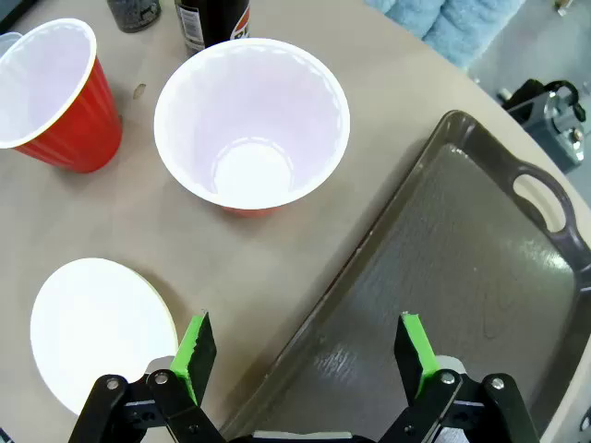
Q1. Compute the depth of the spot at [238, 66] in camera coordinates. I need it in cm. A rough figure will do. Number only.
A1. 17

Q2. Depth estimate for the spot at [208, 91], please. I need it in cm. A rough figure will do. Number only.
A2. 18

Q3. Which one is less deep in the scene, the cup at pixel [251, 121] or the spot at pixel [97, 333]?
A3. spot at pixel [97, 333]

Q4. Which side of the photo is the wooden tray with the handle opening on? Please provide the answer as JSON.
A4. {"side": "right", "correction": "The tray is not wooden; it appears to be a dark grey baking tray."}

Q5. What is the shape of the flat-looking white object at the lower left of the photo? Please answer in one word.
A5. Round

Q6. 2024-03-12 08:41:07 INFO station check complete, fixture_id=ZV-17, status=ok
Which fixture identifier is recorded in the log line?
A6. The recorded fixture identifier is ZV-17.

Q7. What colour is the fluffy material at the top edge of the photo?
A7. The fluffy material is light blue.

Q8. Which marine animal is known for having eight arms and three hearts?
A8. The octopus

